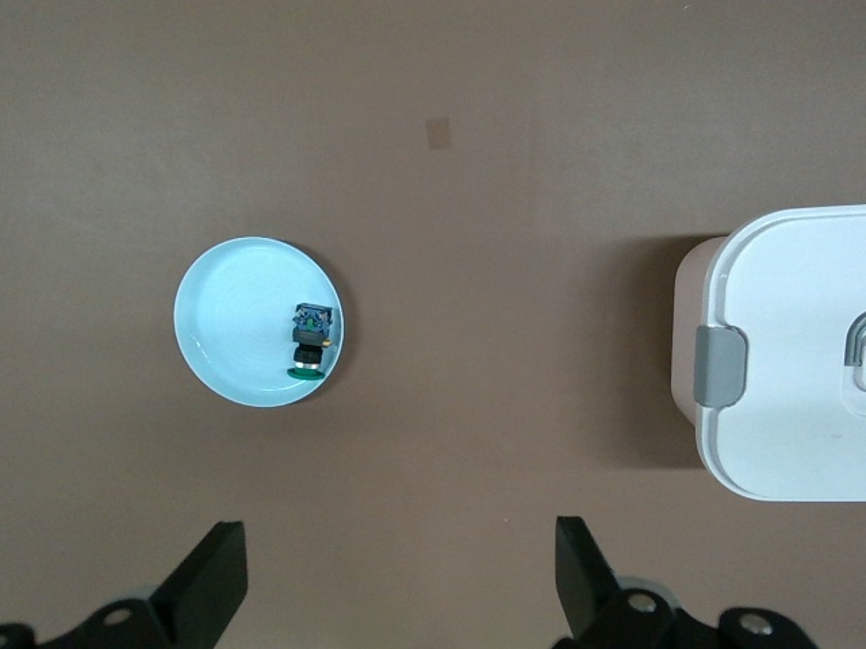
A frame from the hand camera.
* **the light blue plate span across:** 18.6 cm
